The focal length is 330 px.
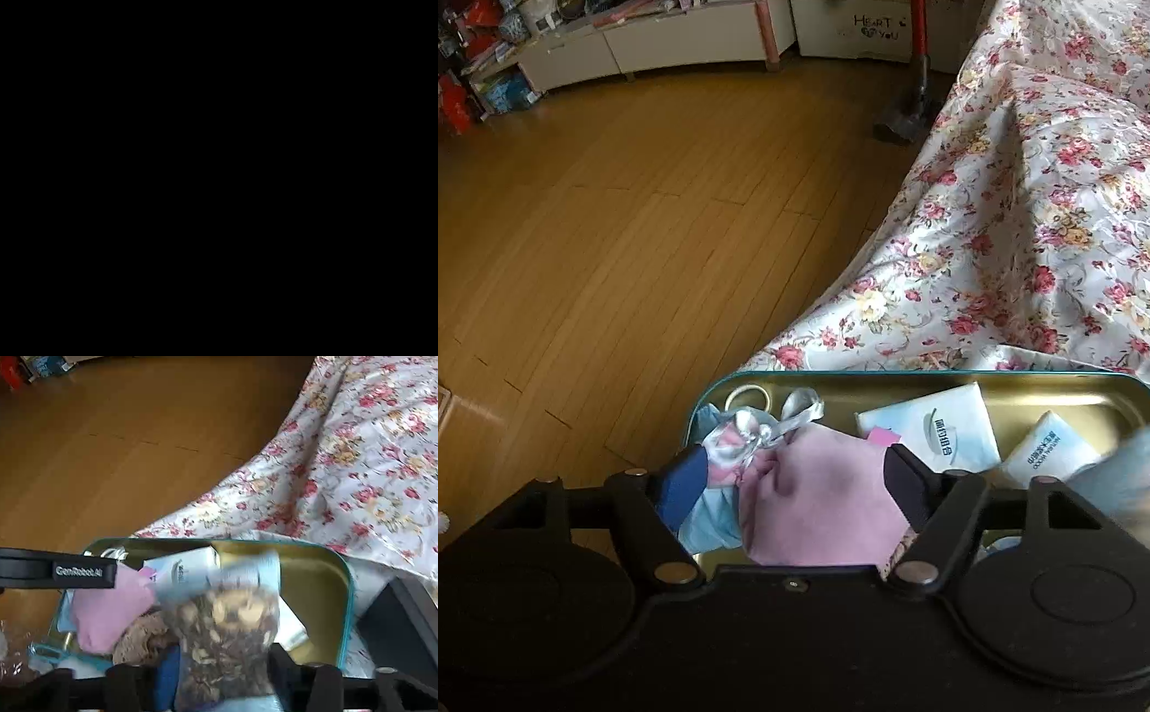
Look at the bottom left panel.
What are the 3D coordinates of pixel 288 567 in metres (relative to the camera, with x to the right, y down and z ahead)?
(0.063, 0.030, 0.294)

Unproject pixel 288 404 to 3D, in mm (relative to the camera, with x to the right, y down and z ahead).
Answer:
(237, -456, 1078)

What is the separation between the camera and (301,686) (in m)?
0.09

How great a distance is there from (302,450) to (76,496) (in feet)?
3.05

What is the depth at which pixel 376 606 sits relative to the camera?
21.3 centimetres

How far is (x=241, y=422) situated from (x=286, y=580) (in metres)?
0.90

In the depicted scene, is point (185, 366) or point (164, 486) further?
point (185, 366)

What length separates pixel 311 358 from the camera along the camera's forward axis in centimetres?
122.0

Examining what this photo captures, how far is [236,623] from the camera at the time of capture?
0.12 meters

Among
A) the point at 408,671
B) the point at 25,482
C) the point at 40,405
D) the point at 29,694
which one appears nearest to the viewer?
the point at 29,694

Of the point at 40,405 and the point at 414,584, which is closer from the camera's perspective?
the point at 414,584

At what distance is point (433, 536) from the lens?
267mm

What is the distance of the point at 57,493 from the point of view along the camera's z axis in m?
1.21

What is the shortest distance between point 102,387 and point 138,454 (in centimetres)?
81.4

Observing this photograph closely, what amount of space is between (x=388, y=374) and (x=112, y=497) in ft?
2.99

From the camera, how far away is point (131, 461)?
1151mm

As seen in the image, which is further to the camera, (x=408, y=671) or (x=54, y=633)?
(x=54, y=633)

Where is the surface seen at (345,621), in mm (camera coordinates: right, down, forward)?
(93, 63, 223)

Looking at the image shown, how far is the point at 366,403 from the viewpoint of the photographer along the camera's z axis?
0.40 meters

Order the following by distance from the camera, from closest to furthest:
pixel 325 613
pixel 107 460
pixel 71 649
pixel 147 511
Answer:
pixel 325 613
pixel 71 649
pixel 147 511
pixel 107 460

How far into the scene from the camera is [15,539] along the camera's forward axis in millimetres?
1150

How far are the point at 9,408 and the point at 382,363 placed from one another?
9.218 ft

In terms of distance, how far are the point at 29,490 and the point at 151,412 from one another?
2.111 ft
